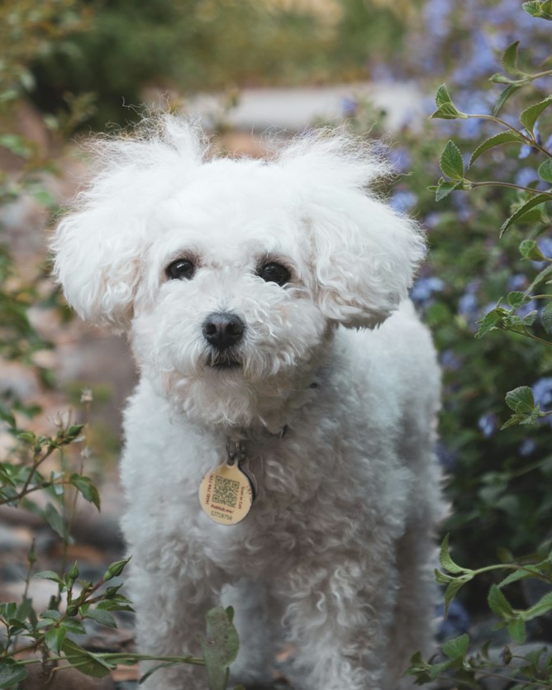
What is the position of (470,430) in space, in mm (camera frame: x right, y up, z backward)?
(599, -265, -3774)

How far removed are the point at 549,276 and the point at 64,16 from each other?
101 inches

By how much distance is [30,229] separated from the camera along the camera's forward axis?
734cm

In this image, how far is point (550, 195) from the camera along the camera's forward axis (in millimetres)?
2211

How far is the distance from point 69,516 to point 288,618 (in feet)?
5.43

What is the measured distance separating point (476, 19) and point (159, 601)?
4594mm

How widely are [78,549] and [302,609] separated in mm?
1865

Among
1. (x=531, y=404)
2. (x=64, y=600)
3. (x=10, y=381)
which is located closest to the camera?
(x=531, y=404)

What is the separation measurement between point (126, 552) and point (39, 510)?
0.25 metres

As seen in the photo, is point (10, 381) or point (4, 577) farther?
point (10, 381)

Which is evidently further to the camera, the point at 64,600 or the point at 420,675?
the point at 64,600

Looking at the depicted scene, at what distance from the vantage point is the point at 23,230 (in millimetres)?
7313

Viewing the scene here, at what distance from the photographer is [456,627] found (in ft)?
12.0

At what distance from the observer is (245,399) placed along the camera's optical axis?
255cm

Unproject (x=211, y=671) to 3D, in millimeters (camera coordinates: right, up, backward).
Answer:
(-136, -688, -2547)

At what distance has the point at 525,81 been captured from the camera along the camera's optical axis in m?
2.20

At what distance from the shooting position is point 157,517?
2830mm

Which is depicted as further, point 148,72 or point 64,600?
point 148,72

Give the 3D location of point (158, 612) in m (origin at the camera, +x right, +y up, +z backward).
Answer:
(-0.28, -0.64, -2.89)

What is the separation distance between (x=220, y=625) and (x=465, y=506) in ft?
4.90

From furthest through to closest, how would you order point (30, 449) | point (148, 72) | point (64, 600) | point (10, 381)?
point (148, 72) → point (10, 381) → point (64, 600) → point (30, 449)

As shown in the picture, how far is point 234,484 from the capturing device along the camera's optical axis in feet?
8.73

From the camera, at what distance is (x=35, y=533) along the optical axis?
4557mm
